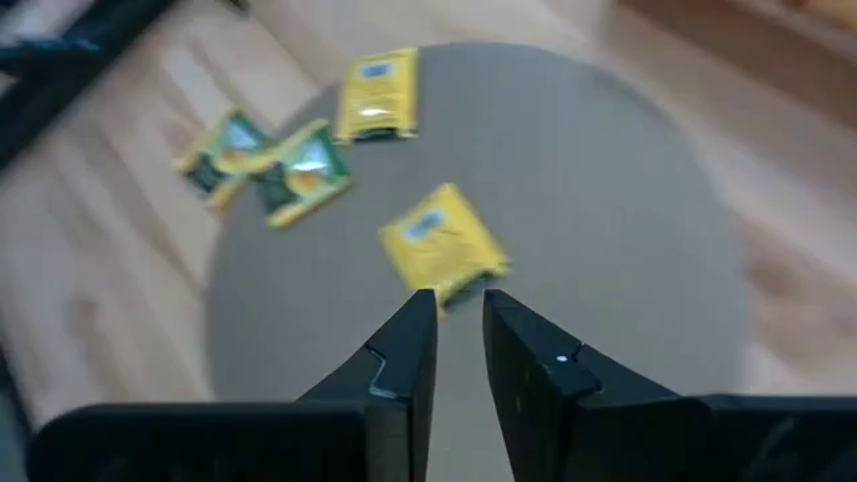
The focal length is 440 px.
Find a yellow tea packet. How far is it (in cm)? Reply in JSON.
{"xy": [212, 168], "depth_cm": 38.1}
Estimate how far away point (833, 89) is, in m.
0.24
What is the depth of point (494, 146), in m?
0.31
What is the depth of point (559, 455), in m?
0.07
